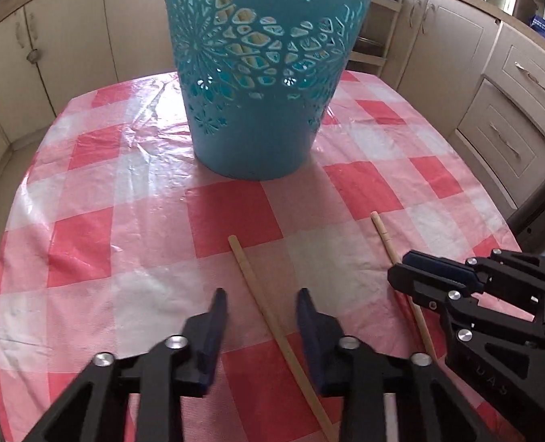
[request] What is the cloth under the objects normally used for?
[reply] It is normally used to cover and protect a table.
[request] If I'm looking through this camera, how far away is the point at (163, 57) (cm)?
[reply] 78.8 cm
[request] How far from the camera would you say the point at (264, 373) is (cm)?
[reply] 10.6 cm
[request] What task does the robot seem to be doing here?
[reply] It seems to be picking up thin wooden sticks from the table, perhaps to put them in the teal container.
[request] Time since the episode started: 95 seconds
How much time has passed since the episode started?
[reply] 95 seconds
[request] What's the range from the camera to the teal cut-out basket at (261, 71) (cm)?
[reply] 10.5 cm
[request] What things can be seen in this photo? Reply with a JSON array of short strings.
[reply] ["teal container with cut-out pattern", "two thin wooden sticks", "red and white checkered tablecloth", "table", "black robot grippers", "cabinets"]
